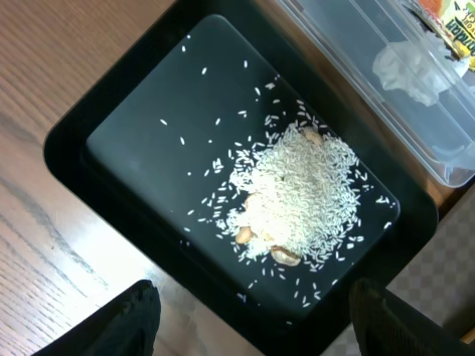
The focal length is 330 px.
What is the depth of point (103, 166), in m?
0.270
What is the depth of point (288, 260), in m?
0.296
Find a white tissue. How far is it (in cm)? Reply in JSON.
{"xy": [407, 71], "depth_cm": 23.6}
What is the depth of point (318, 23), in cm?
27.3
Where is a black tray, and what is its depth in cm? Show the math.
Location: (119, 157)
Opposite edges: (161, 267), (330, 91)
Size in pixels = sqrt((330 - 161)^2 + (267 - 91)^2) = 244 px
Real size ≈ 20.1 cm
Distance = focal length * real size / size in pixels = 330 * 20.1 / 244 = 27.2 cm
